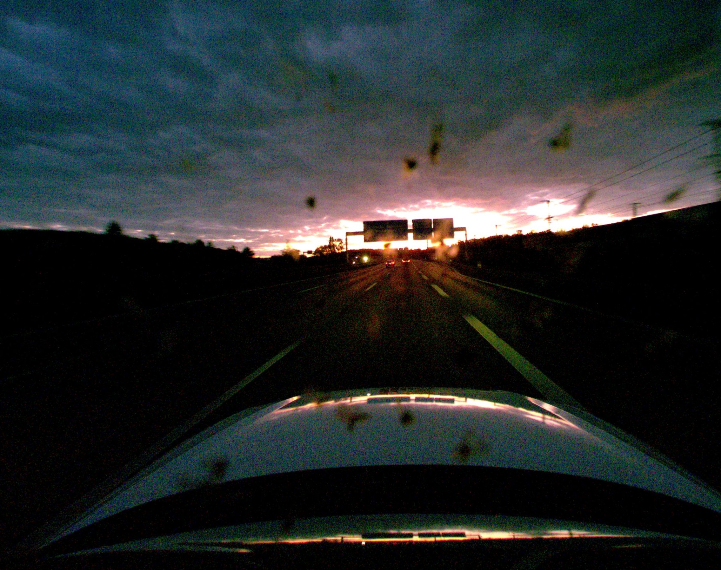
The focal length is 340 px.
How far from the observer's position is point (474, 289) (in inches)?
656

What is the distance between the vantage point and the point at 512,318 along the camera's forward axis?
8.40 meters

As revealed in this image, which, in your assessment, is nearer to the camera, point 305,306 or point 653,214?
point 305,306

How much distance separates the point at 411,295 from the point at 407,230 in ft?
178

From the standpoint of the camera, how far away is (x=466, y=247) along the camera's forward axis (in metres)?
66.4

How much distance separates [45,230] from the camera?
165 feet

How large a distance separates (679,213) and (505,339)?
2819 cm

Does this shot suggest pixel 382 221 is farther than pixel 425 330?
Yes

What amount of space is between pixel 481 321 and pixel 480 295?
6.14 m

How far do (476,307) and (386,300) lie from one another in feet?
13.3

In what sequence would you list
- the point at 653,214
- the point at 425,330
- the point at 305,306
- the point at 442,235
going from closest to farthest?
the point at 425,330 → the point at 305,306 → the point at 653,214 → the point at 442,235

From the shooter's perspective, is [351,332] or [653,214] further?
[653,214]

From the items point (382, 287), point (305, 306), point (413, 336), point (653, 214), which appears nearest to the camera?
point (413, 336)

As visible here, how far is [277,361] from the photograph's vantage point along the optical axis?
5673 millimetres

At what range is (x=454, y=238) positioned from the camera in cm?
6623

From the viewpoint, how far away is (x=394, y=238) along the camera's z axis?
2670 inches

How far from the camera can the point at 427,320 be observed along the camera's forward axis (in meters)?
8.72

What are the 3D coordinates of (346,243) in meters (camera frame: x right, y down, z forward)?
(-2.69, -8.41, 69.46)

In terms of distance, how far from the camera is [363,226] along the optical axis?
68.2 meters

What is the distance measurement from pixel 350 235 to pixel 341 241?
2345 mm

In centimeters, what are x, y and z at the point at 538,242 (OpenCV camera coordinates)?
(2673, -624, 4791)

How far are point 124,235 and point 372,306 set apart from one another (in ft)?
211

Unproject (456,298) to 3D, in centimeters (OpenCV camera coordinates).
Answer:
(381, 53, 1315)
